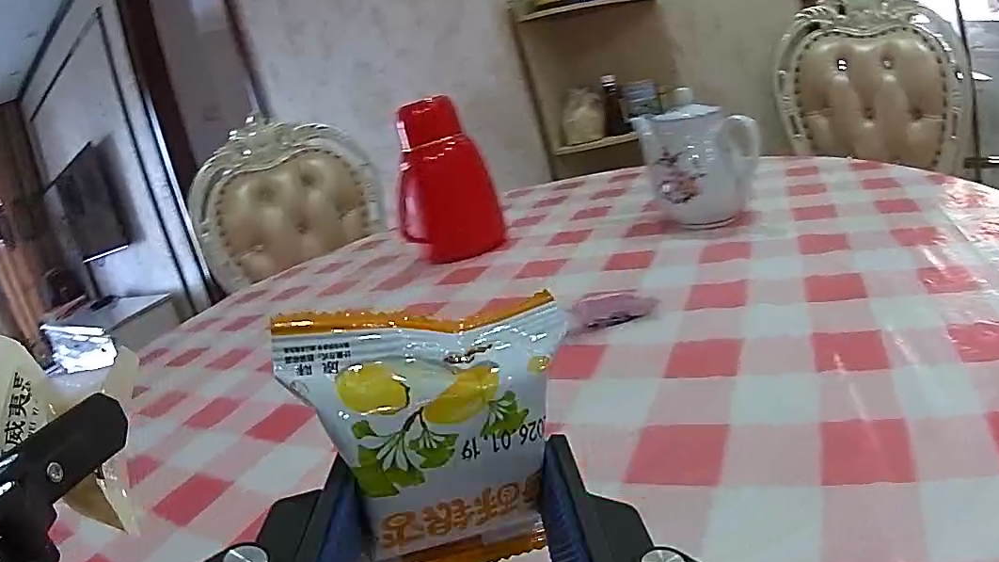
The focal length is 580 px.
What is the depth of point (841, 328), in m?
0.369
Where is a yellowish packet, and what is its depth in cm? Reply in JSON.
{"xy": [433, 408], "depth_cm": 10.2}
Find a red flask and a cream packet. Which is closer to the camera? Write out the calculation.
Red flask: at (449, 200), depth ≈ 80.7 cm
Cream packet: at (20, 399), depth ≈ 14.8 cm
Comparison: 14.8 < 80.7
Closer to the camera: cream packet
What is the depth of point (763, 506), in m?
0.249
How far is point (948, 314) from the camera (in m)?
0.324
